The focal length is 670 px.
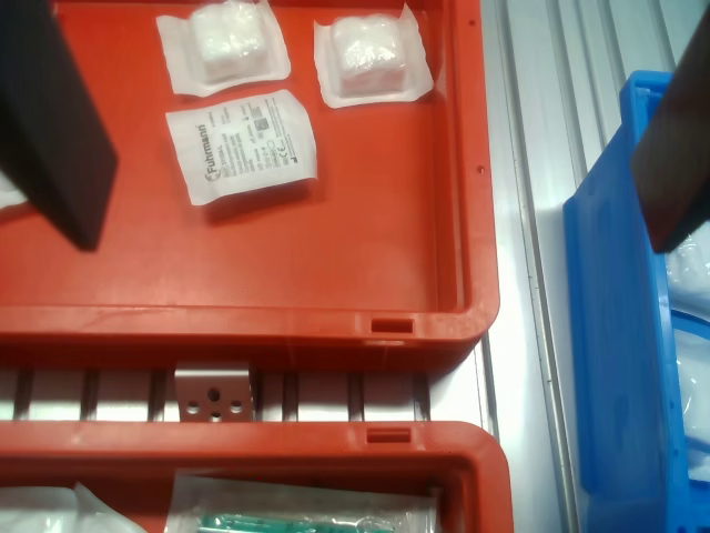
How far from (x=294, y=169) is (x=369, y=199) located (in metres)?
0.058

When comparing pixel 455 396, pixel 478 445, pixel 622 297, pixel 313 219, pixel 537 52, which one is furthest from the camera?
pixel 537 52

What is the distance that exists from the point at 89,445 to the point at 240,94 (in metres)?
0.264

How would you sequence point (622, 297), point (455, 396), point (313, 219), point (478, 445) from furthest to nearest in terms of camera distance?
point (313, 219) > point (455, 396) > point (622, 297) > point (478, 445)

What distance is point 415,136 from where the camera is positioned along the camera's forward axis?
47.7 cm

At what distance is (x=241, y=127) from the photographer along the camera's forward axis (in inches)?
17.28

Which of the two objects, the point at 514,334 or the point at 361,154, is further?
the point at 361,154

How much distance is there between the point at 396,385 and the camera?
41.4 centimetres

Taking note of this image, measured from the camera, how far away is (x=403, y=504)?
0.385 meters

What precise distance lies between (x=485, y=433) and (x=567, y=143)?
9.58 inches

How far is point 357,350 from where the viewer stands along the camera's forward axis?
0.363 meters

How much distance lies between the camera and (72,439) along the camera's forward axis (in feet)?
1.061

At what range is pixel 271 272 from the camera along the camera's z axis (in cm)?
43.6

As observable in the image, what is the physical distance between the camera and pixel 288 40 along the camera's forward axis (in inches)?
19.73

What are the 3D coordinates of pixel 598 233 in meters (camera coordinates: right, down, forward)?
(0.142, -0.015, 0.398)

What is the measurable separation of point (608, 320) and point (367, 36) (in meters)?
0.247

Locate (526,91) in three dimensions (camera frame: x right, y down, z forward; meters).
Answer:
(0.125, -0.122, 0.496)

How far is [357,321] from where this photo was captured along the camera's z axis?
346mm

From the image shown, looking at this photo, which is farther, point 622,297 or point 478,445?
point 622,297

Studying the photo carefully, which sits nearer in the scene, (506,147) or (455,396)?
(455,396)

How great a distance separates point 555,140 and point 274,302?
0.752 feet

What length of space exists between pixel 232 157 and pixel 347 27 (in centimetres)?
12.9

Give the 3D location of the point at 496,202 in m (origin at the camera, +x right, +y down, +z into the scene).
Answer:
(0.096, -0.039, 0.463)
